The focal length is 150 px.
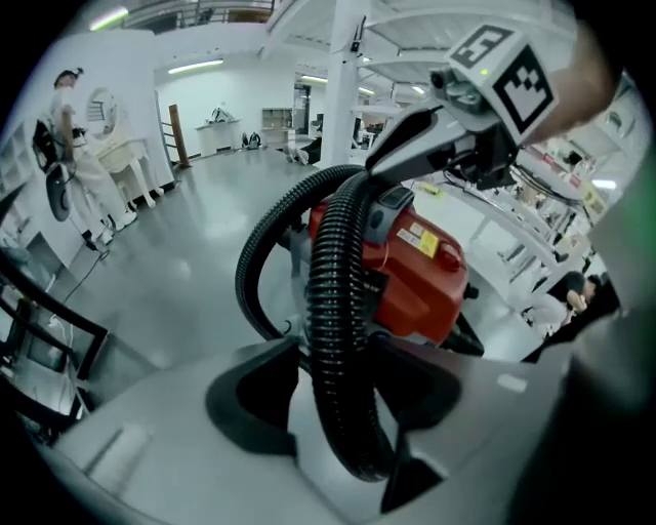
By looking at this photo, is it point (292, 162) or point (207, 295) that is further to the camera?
point (292, 162)

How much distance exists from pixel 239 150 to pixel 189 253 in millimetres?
4015

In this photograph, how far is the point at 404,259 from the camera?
0.492 feet

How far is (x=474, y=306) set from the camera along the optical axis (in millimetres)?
650

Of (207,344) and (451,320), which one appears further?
(207,344)

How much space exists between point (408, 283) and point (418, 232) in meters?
0.116

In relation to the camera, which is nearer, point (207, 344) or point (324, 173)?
point (324, 173)

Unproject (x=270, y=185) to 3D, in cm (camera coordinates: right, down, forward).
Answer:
(-62.5, -77.1, 138.4)

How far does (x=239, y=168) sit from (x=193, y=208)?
3.928 feet

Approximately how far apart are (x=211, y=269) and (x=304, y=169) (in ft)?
5.579

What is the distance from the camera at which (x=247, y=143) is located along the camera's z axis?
115.91 inches

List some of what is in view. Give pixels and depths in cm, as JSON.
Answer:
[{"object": "red vacuum cleaner", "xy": [420, 276], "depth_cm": 14.2}, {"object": "black ribbed vacuum hose", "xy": [333, 307], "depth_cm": 9.5}]

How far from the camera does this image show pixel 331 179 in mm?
157

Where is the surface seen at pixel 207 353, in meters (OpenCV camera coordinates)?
(-0.442, 0.320, 0.411)

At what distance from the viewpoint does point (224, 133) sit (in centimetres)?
281.7

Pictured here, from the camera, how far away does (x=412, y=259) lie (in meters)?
0.150

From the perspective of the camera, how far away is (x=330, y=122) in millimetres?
1241

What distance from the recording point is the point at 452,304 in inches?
5.21
